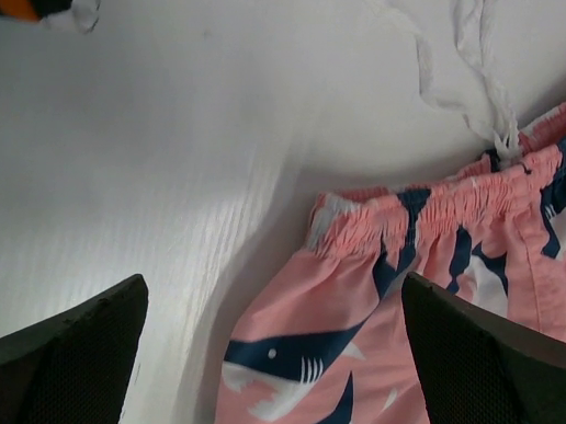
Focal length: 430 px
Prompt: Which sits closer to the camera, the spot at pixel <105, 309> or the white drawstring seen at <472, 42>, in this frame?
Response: That would be the spot at pixel <105, 309>.

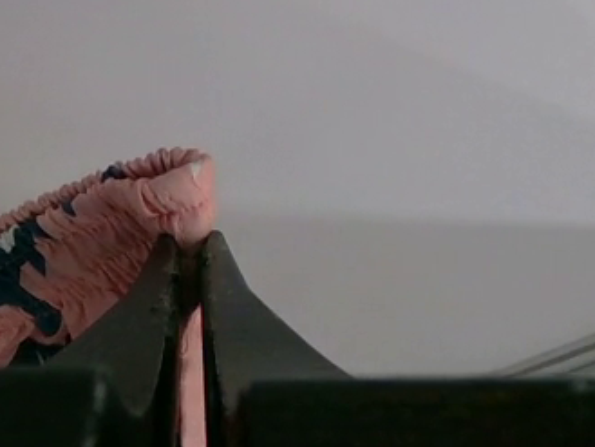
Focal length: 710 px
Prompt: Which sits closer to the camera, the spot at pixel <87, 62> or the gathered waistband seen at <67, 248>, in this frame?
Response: That would be the gathered waistband seen at <67, 248>.

